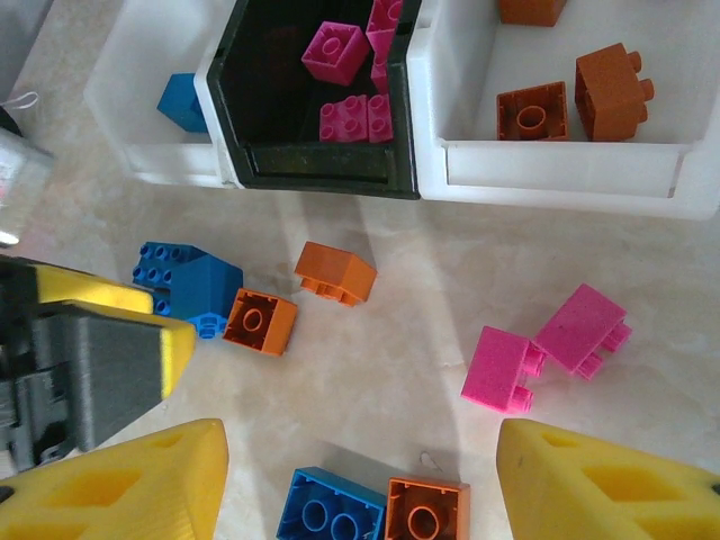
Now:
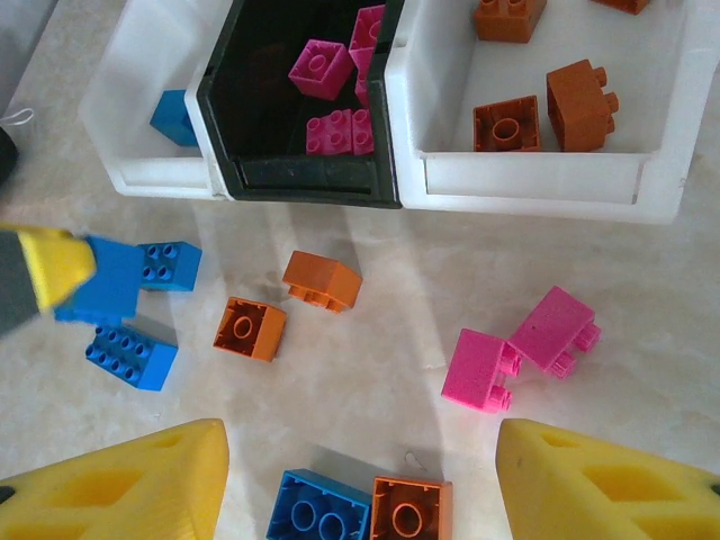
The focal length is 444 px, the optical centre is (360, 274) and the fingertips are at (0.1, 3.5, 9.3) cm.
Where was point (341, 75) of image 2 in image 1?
[356, 59]
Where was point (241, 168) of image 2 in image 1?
[252, 155]
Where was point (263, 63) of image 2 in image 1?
[275, 46]
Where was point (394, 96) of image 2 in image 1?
[416, 80]
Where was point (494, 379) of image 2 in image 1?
[517, 380]
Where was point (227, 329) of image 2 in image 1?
[237, 321]
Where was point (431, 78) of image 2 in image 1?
[454, 62]
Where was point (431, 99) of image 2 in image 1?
[453, 84]
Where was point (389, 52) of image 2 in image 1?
[412, 33]
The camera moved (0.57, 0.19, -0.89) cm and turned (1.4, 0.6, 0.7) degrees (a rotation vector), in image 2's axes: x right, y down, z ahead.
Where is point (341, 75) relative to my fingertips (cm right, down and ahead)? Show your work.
Same point in image 1: (356, 59)
Lens distortion: small
With the camera's turn undone = (356, 59) rotated by (-1.4, -0.6, -0.7) degrees = (349, 72)
Parallax in x = 349 - 341 = 8 px, too small to triangulate
Depth by eye ~ 29.9 cm
Right of the camera = (x - centre x) * depth / focal length = (341 - 360) * 29.9 / 444 = -1.3 cm
Down from the camera = (y - centre y) * depth / focal length = (75 - 274) * 29.9 / 444 = -13.4 cm
From the fingertips = (right, down, depth) - fingertips = (-1.3, -13.4, 29.9) - (0.1, 3.5, 9.3) = (-1.4, -16.9, 20.6) cm
Would closing now pinch that exact spot? no
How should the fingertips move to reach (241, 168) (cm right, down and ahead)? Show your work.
Same point in image 1: (252, 155)
Lens distortion: small
With the camera's turn undone = (252, 155) rotated by (-1.4, -0.6, -0.7) degrees = (246, 168)
Parallax in x = 246 - 241 = 5 px, too small to triangulate
Depth by eye ~ 27.3 cm
Right of the camera = (x - centre x) * depth / focal length = (241 - 360) * 27.3 / 444 = -7.3 cm
Down from the camera = (y - centre y) * depth / focal length = (168 - 274) * 27.3 / 444 = -6.5 cm
From the fingertips = (right, down, depth) - fingertips = (-7.3, -6.5, 27.3) - (0.1, 3.5, 9.3) = (-7.4, -10.0, 18.0) cm
Would closing now pinch that exact spot? no
